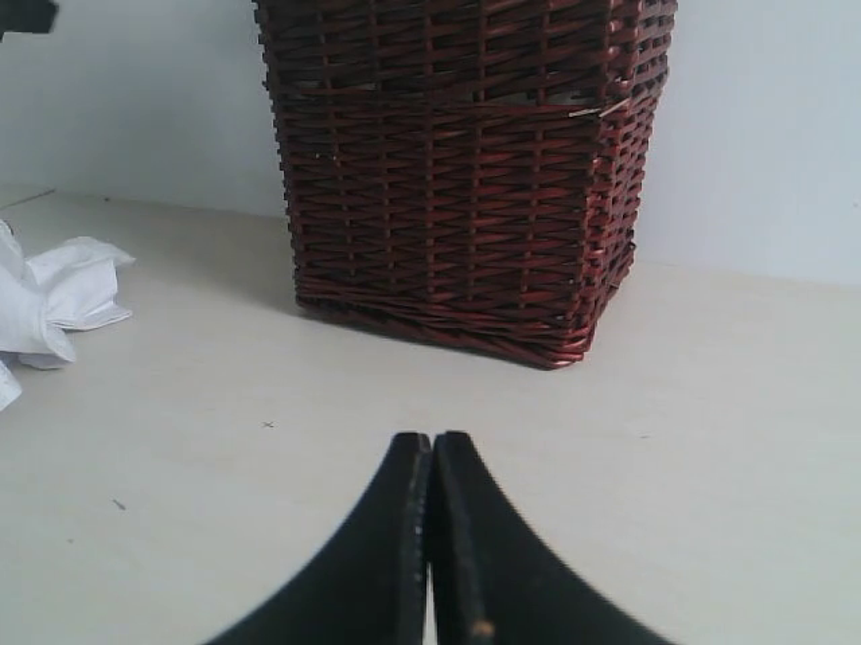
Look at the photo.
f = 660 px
The arm brings its fingertips to the basket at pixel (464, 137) by translating the gripper 3.0 cm to the right, 1.6 cm up and 36.1 cm forward.
